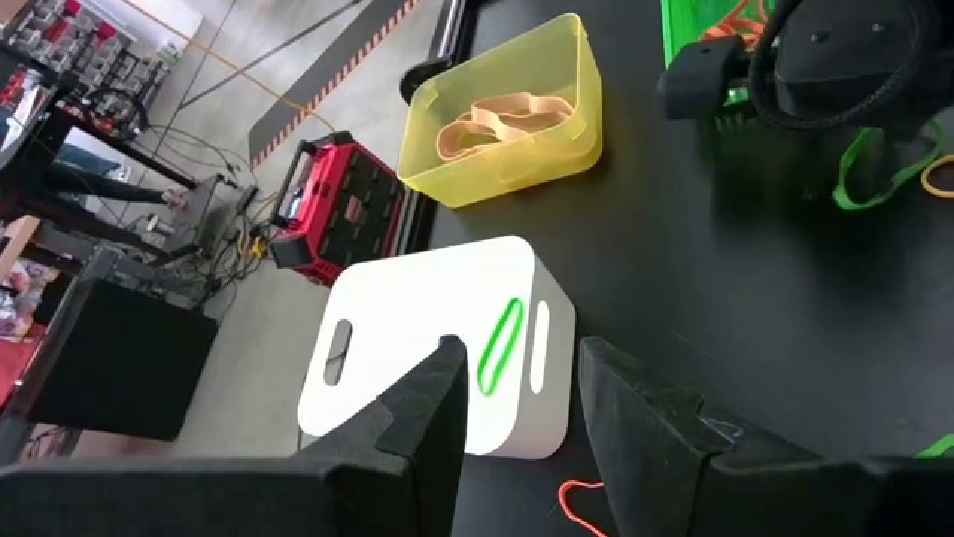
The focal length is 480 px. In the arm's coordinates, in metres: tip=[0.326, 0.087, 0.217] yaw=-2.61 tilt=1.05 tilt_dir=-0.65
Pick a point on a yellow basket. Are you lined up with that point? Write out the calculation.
Yellow basket: at (541, 64)
Spot straight below the gripper: (723, 490)
Gap right in the image ≈ -0.056 m
Gap up in the image ≈ 0.366 m
Image right, in the arm's axes = (cos(yaw), sin(yaw)) = (cos(-2.61), sin(-2.61)) = (-0.862, -0.507)
Image up, in the arm's axes = (-sin(yaw), cos(yaw)) = (0.507, -0.862)
Move = gap right × image right + gap up × image up = -0.056 × (-0.862, -0.507) + 0.366 × (0.507, -0.862) = (0.234, -0.287) m
Target = tip + move = (0.326, 0.087) + (0.234, -0.287) = (0.560, -0.200) m
Length of the move = √(0.234² + (-0.287)²) = 0.370 m
Lined up (within 0.02 m)? 0.370 ≥ 0.02, so no
